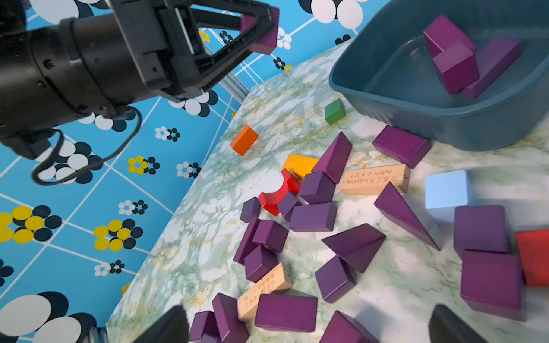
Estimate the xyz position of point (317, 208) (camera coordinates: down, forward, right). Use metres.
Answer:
(0.041, 0.290, 0.053)

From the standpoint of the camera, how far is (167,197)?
73.6cm

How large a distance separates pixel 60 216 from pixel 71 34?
575 millimetres

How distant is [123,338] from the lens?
1.629 feet

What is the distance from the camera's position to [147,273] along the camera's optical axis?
588 mm

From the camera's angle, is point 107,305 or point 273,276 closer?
point 273,276

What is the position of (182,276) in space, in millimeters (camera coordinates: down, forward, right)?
(175, 461, -159)

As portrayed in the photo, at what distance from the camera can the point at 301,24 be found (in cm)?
56.5

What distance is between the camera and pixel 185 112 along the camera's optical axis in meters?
0.768

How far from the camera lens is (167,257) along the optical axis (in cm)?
56.3

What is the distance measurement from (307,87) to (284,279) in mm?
380

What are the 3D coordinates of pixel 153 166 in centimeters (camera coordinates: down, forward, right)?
(-1.3, 72.1, -32.2)

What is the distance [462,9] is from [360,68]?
0.429ft

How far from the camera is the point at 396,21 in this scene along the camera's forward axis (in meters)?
0.339

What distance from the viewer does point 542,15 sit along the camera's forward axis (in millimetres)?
208

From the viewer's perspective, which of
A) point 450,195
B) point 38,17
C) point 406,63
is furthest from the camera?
point 38,17

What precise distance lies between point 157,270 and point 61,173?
0.302 metres

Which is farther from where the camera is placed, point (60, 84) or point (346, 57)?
point (346, 57)

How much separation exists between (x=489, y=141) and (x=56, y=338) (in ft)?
2.782

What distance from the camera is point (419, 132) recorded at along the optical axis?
241mm

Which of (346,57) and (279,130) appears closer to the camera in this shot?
(346,57)

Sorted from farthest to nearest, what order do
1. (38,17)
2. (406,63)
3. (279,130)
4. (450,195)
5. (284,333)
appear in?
(38,17), (279,130), (406,63), (284,333), (450,195)

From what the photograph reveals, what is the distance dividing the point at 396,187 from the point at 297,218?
12.1 centimetres
